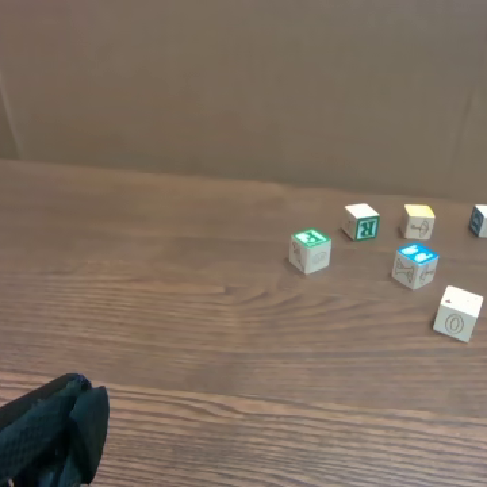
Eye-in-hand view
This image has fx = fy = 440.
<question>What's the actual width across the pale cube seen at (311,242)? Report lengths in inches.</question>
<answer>Best guess: 1.5 inches.</answer>
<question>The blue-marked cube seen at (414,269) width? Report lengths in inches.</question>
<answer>1.6 inches, roughly.</answer>
